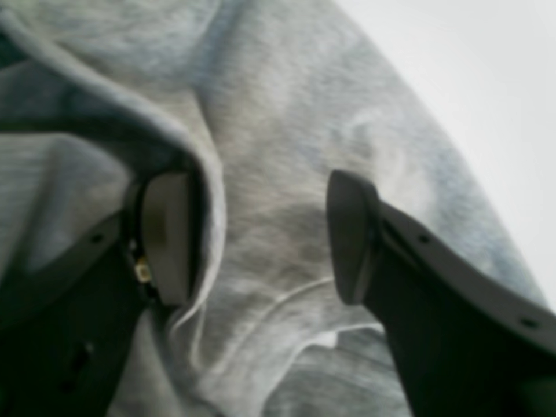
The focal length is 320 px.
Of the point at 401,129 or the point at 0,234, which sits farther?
the point at 401,129

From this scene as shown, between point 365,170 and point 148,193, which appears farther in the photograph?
point 365,170

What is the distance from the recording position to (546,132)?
0.184m

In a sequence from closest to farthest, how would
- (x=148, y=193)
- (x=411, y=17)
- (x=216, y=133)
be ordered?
(x=148, y=193), (x=216, y=133), (x=411, y=17)

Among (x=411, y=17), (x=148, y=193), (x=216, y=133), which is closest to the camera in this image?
(x=148, y=193)

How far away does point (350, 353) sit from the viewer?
11.8cm

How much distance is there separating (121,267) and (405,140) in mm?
115

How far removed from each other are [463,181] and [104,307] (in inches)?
5.87

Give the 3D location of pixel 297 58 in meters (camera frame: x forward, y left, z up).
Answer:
(0.125, -0.007, 0.059)

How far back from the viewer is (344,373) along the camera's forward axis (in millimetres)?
116

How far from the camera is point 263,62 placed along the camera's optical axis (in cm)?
12.1

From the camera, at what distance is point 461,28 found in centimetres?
17.3

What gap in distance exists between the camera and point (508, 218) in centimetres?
17.3

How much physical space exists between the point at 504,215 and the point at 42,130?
213 mm

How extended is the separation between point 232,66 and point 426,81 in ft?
0.344

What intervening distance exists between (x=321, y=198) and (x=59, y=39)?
0.348 ft

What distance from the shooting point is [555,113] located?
0.611 ft

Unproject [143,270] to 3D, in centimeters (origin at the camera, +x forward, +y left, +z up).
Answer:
(8.7, 3.8, -1.7)

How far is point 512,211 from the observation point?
17.4 cm

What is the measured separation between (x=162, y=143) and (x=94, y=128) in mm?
24

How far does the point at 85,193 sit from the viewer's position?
0.102m

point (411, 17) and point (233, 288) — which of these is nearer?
point (233, 288)

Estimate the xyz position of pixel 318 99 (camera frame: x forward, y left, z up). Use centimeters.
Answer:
(12.5, -1.5, 4.3)
